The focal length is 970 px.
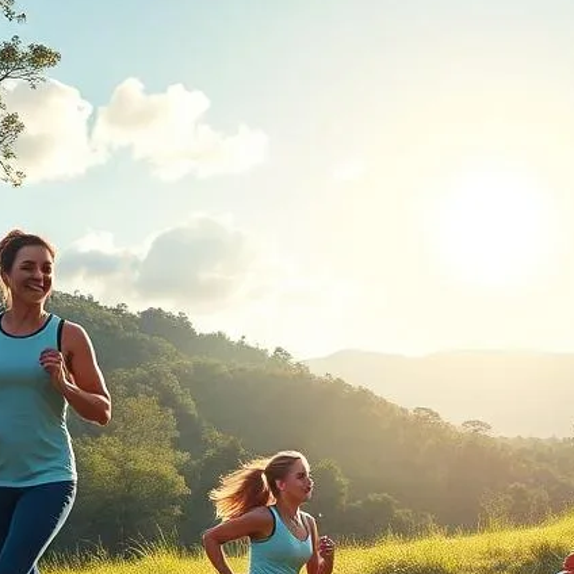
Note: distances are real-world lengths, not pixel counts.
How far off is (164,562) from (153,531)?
47892 mm

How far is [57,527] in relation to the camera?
5.02 meters

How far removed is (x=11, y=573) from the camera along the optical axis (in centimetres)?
469

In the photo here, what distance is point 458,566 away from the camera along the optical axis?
46.2ft

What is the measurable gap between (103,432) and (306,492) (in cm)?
6687

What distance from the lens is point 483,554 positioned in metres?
14.8

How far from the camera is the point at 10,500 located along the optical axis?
15.8 feet

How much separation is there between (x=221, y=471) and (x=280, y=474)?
70.7 m

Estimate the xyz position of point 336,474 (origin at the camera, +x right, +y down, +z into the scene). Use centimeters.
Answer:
(400, 1514, 7746)

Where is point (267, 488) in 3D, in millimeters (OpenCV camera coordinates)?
(-122, 1280, 6121)

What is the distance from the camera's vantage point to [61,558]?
17.8m

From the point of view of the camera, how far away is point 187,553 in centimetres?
1723

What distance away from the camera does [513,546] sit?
14.9 m

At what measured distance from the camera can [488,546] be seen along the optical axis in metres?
15.2

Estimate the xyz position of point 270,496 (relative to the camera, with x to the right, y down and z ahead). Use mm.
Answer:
(-104, 1322, 6073)

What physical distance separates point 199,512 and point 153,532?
13270 mm
